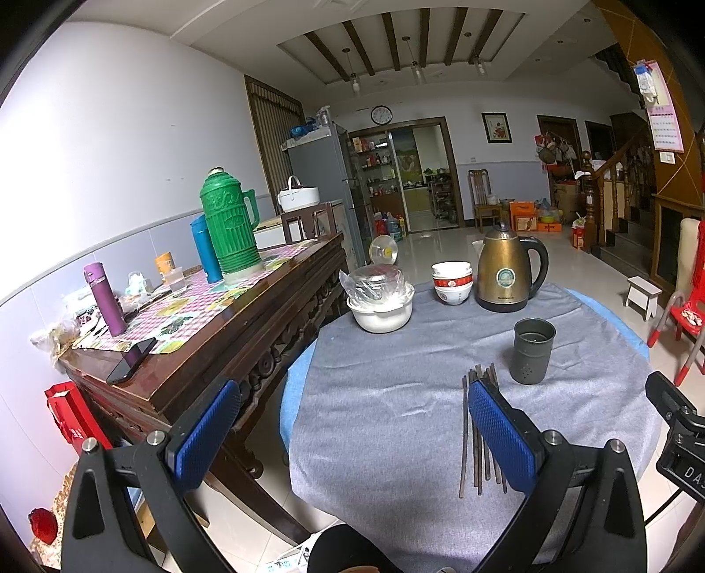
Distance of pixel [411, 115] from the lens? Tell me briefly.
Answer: Around 12.4 ft.
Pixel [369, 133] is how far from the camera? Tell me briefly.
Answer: About 13.4 ft from the camera.
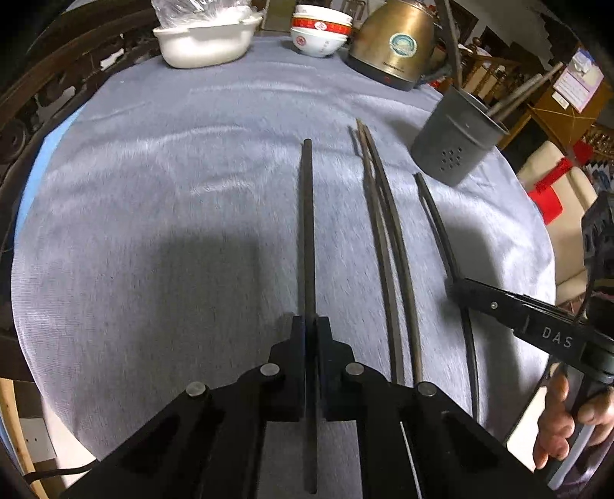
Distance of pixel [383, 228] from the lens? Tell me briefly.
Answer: Around 0.6 ft.
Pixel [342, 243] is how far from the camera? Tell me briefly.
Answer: About 0.5 ft from the camera.
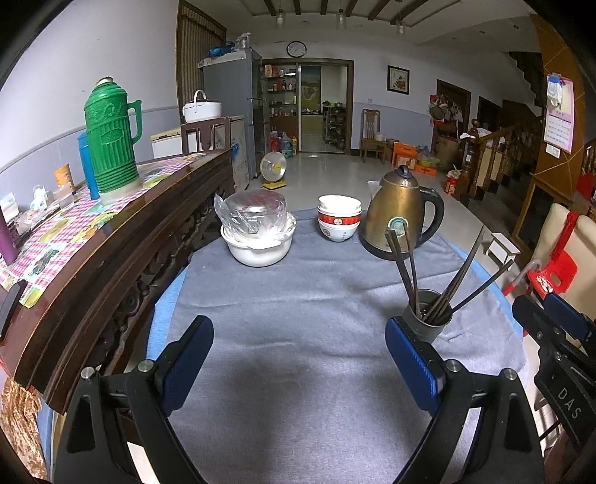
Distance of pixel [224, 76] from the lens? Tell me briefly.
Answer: Around 6.6 ft.
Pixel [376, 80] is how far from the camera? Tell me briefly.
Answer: About 10.8 ft from the camera.
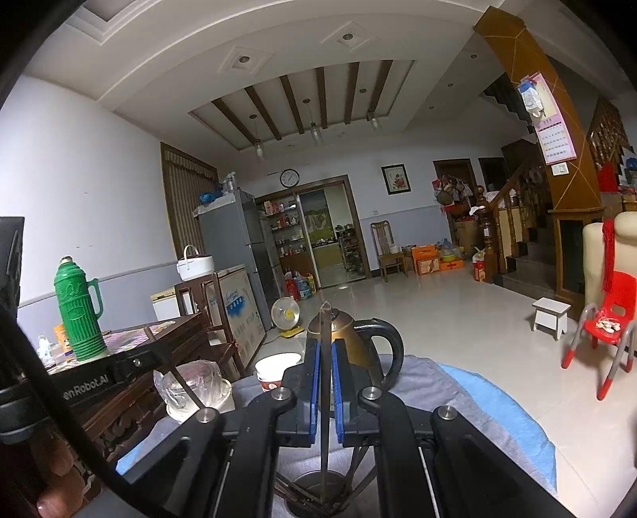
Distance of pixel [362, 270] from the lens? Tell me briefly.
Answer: Around 15.9 ft.
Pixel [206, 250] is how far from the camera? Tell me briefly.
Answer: About 9.3 ft from the camera.
